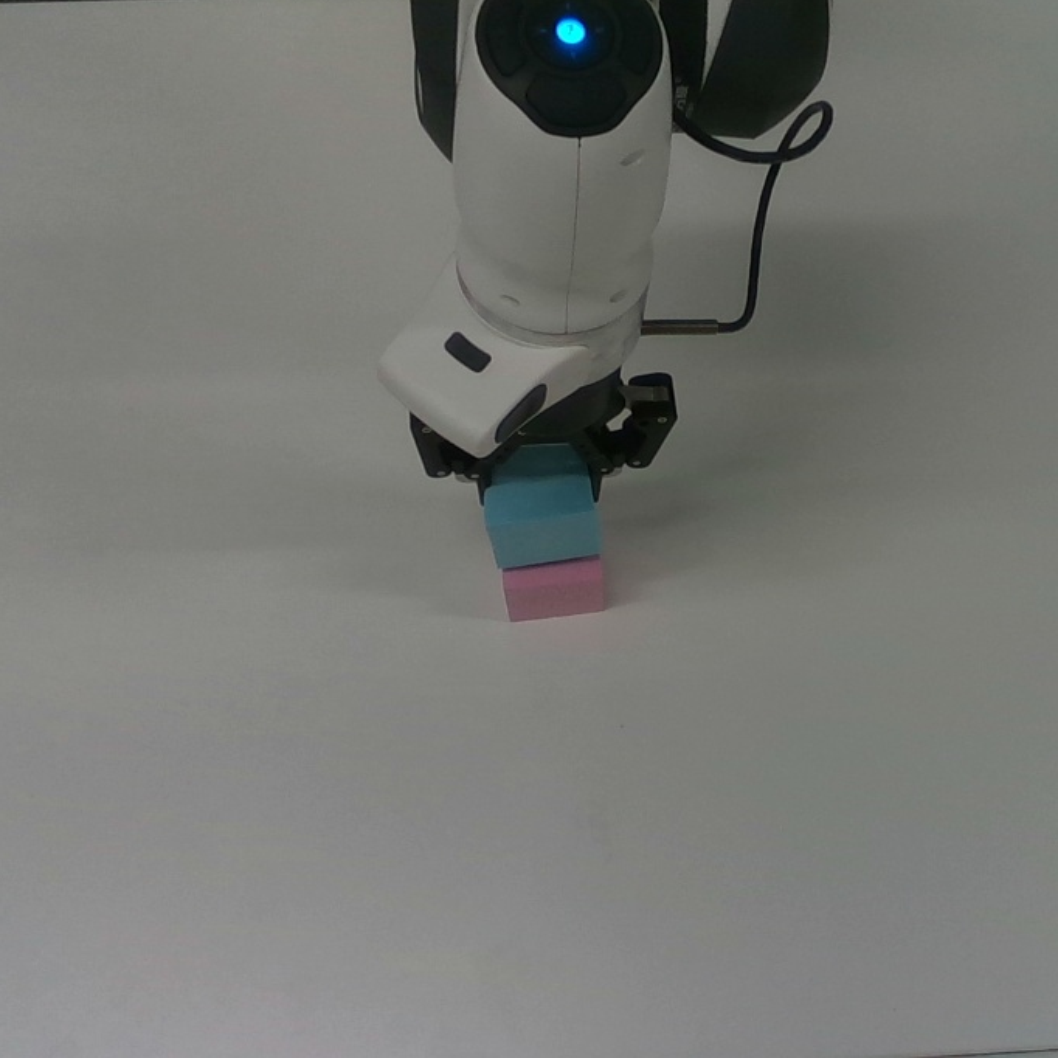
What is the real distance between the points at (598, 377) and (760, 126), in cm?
13.5
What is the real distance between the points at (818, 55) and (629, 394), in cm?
20.7
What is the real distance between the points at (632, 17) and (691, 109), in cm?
10.0
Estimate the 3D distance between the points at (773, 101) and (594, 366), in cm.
13.9
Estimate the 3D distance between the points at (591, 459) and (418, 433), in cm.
9.6
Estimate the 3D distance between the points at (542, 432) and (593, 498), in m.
0.14
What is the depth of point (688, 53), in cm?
57.5
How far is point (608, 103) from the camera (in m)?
0.49
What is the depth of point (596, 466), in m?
0.77
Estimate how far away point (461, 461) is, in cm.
75.6
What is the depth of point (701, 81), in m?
0.58
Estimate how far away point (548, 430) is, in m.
0.68
